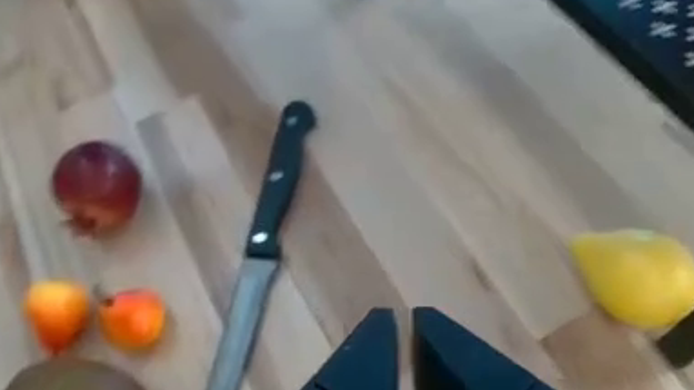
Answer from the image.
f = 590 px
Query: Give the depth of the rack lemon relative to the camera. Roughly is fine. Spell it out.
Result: Twenty-six centimetres.
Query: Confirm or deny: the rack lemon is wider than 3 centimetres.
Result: Yes.
